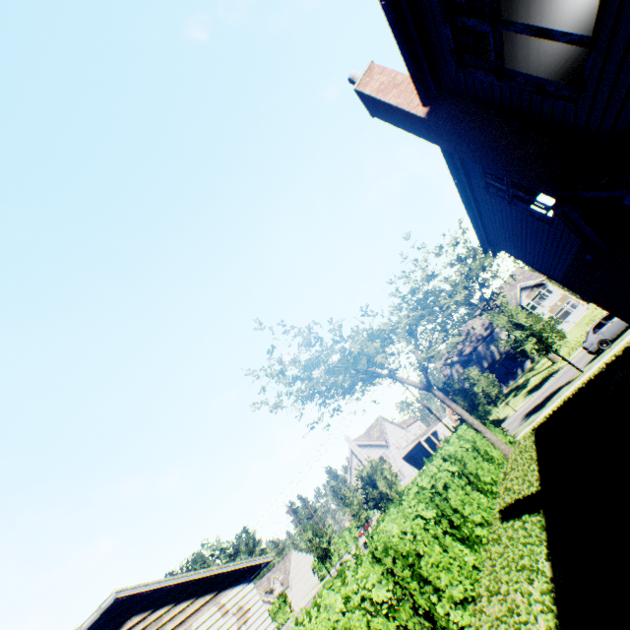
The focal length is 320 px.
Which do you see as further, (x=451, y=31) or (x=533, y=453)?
(x=533, y=453)

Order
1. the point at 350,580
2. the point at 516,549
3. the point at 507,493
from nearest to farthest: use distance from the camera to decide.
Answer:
the point at 350,580
the point at 516,549
the point at 507,493

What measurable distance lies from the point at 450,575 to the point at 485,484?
601 cm

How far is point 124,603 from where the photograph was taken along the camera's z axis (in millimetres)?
11008

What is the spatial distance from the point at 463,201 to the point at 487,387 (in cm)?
2972

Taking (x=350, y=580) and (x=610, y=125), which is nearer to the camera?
(x=610, y=125)

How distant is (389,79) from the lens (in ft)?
21.4

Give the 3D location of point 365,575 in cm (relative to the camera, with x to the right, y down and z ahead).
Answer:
(102, 526, 636)

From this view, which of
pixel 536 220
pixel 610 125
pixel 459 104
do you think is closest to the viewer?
pixel 610 125

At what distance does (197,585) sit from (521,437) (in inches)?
826

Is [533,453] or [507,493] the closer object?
[507,493]

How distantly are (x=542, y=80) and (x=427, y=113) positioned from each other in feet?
6.29

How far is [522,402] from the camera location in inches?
1372

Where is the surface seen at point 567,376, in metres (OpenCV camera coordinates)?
(20.90, 5.09, 26.08)

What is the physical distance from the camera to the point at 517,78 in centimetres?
464

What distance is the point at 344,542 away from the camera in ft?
222

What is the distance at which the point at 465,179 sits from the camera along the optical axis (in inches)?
351

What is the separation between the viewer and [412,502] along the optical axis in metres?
9.06

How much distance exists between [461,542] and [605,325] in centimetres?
2142

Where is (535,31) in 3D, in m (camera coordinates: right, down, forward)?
(2.63, -3.38, 3.75)

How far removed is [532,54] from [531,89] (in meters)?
3.93

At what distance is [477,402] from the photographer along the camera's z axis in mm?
25484

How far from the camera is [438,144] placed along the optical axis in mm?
6691
